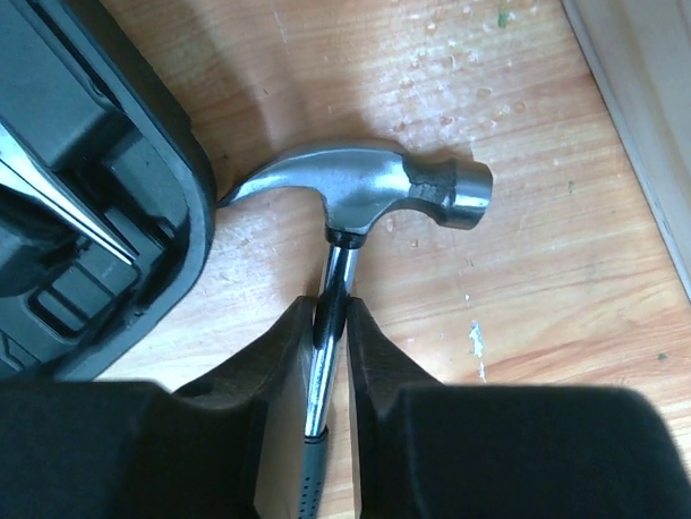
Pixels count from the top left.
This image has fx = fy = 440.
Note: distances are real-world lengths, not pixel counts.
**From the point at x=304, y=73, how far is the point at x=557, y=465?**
Roughly 11.6 cm.

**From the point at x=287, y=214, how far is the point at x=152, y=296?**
Roughly 4.6 cm.

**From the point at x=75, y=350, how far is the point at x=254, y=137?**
Roughly 8.7 cm.

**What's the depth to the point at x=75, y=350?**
Roughly 13.7 cm.

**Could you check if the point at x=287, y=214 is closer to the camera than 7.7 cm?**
No.

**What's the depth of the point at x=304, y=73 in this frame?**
Roughly 12.2 cm.

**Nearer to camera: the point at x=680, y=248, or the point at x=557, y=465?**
The point at x=557, y=465.

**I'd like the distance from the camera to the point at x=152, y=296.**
Roughly 11.7 cm.

